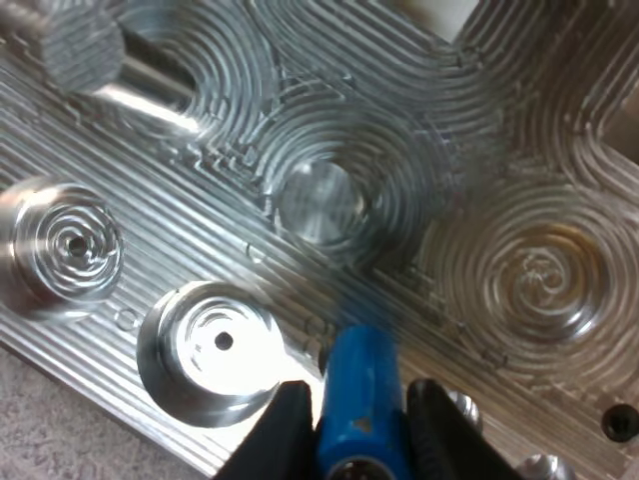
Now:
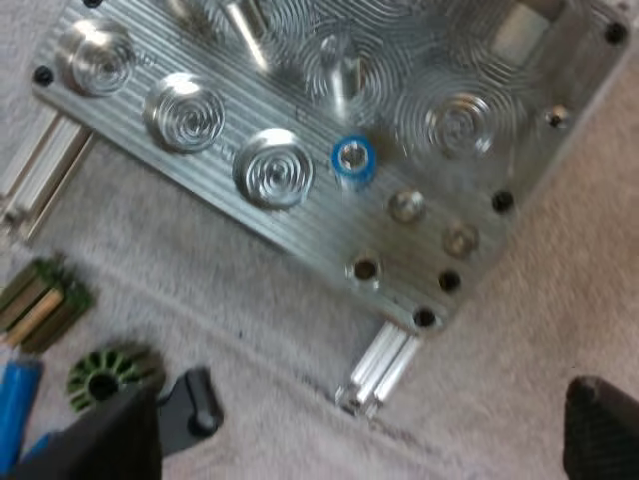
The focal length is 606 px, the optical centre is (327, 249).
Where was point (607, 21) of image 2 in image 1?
out of view
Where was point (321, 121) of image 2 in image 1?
[295, 268]
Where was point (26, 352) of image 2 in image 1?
out of view
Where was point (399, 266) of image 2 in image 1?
out of view
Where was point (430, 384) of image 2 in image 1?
out of view
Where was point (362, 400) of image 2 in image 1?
out of view
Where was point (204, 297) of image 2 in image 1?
[126, 477]
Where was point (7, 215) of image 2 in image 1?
out of view
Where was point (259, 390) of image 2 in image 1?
out of view
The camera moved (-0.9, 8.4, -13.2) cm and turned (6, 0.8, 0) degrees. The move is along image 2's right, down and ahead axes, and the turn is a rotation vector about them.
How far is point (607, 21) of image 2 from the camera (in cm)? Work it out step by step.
Same point in image 1: out of view, so can't triangulate
Estimated depth ~ 28.7 cm
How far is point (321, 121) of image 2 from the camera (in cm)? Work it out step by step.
Same point in image 1: (295, 268)
Lens distortion: small
Without the rotation = (295, 268) rotated by (-6, -0.8, 0) degrees = (286, 332)
Shift in y = 332 - 121 = 211 px
Pixels from centre = 332 - 249 = 83 px
Depth = (focal length * move down - pixels from centre * move ahead) / shift = (606 * 8.4 - 83 * (-13.2)) / 211 = (5090.4 - (-1095.6)) / 211 = 6186 / 211 = 29.3 cm
